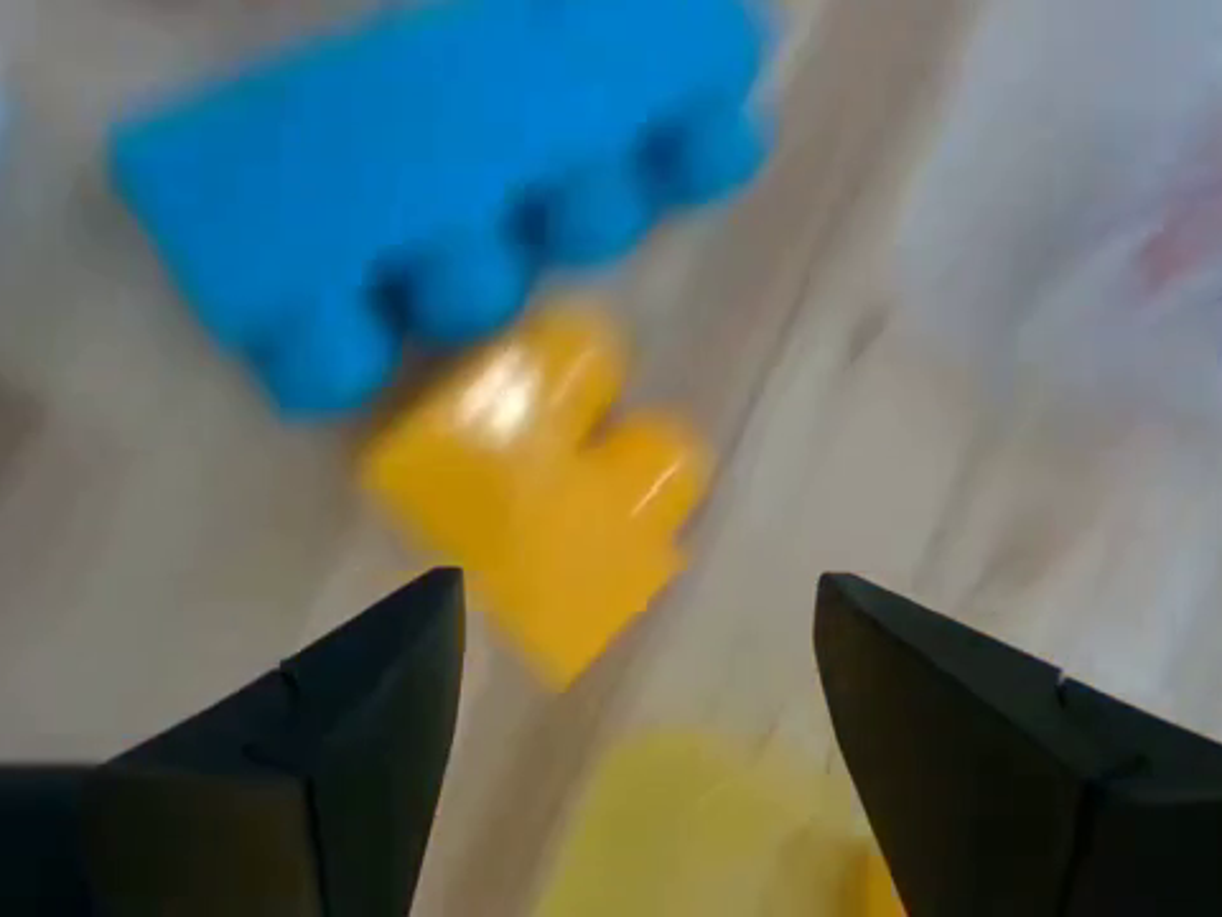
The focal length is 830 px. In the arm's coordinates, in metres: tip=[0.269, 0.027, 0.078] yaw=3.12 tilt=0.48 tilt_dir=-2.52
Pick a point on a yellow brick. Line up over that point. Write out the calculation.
Yellow brick: pixel (543, 500)
Where the gripper would land: (501, 536)
Offset right in the picture ≈ 0.009 m
Offset up in the picture ≈ 0.007 m
Picture right, in the arm's axes = (cos(yaw), sin(yaw)) = (cos(3.12), sin(3.12)) = (-1.000, 0.022)
Picture up, in the arm's axes = (-sin(yaw), cos(yaw)) = (-0.022, -1.000)
Move = offset right × picture right + offset up × picture up = 0.009 × (-1.000, 0.022) + 0.007 × (-0.022, -1.000) = (-0.009, -0.007) m
Target = tip + move = (0.269, 0.027) + (-0.009, -0.007) = (0.260, 0.020) m
Distance to move = √((-0.009)² + (-0.007)²) = 0.011 m
Lined up to begin with (within 0.02 m)? 0.011 < 0.02, so yes
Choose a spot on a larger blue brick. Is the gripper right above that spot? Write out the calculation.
Larger blue brick: pixel (434, 159)
Where the gripper would land: (501, 536)
Offset right in the picture ≈ -0.014 m
Offset up in the picture ≈ 0.072 m
Picture right, in the arm's axes = (cos(yaw), sin(yaw)) = (cos(3.12), sin(3.12)) = (-1.000, 0.022)
Picture up, in the arm's axes = (-sin(yaw), cos(yaw)) = (-0.022, -1.000)
Move = offset right × picture right + offset up × picture up = -0.014 × (-1.000, 0.022) + 0.072 × (-0.022, -1.000) = (0.012, -0.072) m
Target = tip + move = (0.269, 0.027) + (0.012, -0.072) = (0.281, -0.045) m
Distance to move = √(0.012² + (-0.072)²) = 0.073 m
Lined up (within 0.02 m)? 0.073 ≥ 0.02, so no
